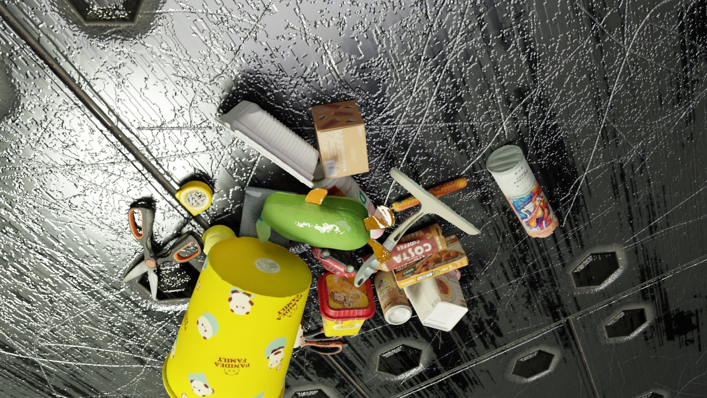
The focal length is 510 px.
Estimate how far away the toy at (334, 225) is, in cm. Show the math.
Endpoints: (264, 201), (394, 223)
Physical span ~ 22.9 cm
Span in pixels = sqrt((394 - 264)**2 + (223 - 201)**2) = 132 px
Depth = focal length * physical span / span in pixels = 510 * 22.9 / 132 = 88.5 cm
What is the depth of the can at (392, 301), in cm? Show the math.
Endpoints: (381, 271), (399, 325)
Physical span ~ 12.1 cm
Span in pixels = sqrt((399 - 381)**2 + (325 - 271)**2) = 57 px
Depth = focal length * physical span / span in pixels = 510 * 12.1 / 57 = 108.3 cm
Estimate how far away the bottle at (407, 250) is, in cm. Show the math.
Endpoints: (377, 267), (444, 238)
Physical span ~ 15.2 cm
Span in pixels = sqrt((444 - 377)**2 + (267 - 238)**2) = 73 px
Depth = focal length * physical span / span in pixels = 510 * 15.2 / 73 = 106.2 cm
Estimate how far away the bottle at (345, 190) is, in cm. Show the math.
Endpoints: (314, 171), (384, 230)
Physical span ~ 17.2 cm
Span in pixels = sqrt((384 - 314)**2 + (230 - 171)**2) = 92 px
Depth = focal length * physical span / span in pixels = 510 * 17.2 / 92 = 95.3 cm
